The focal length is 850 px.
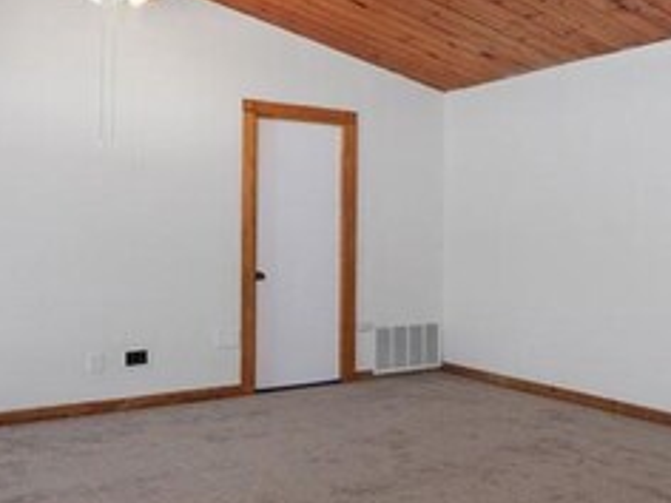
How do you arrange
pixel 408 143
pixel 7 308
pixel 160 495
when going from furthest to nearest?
pixel 408 143 → pixel 7 308 → pixel 160 495

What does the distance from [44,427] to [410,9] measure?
339cm

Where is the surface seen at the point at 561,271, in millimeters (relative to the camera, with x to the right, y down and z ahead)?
(1645, 148, 5950)

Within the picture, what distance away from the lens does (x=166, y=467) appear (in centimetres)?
466

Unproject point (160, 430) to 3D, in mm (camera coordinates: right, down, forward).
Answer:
(-955, 1057, 5478)

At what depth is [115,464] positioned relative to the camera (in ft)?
15.7

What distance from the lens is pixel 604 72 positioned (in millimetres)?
5513

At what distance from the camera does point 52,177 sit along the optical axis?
5931 millimetres

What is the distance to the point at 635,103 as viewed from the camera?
5257 millimetres

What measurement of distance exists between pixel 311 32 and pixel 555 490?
13.0 feet

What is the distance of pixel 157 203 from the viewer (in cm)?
620

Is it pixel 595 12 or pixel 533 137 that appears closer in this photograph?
pixel 595 12

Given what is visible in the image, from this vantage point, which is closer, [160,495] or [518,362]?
[160,495]

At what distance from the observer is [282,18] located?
630 centimetres

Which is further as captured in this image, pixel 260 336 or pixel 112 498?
pixel 260 336

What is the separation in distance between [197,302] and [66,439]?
129 centimetres

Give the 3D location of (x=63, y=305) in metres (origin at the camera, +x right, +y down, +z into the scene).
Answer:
(-1.61, 0.33, 5.98)

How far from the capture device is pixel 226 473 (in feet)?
14.7

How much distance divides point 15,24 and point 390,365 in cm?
350

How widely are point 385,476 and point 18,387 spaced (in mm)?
2685

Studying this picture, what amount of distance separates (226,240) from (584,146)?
2.62 meters

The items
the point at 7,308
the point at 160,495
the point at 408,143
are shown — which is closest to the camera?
the point at 160,495

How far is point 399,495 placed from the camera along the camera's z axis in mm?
3926
